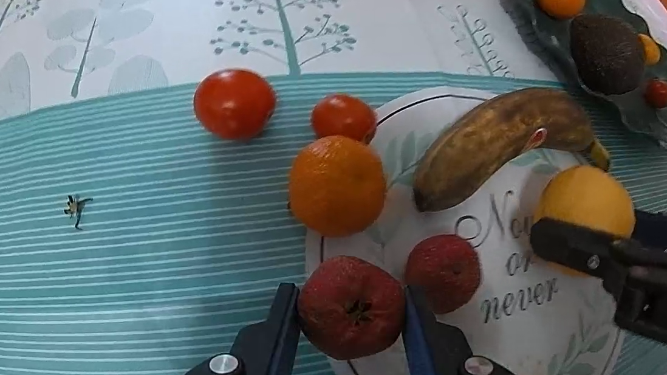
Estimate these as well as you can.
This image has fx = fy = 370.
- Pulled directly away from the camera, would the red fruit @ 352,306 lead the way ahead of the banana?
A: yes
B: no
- B
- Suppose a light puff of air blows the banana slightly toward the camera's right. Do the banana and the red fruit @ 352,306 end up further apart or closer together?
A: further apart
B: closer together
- A
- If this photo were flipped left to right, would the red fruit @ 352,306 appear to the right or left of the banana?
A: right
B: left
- A
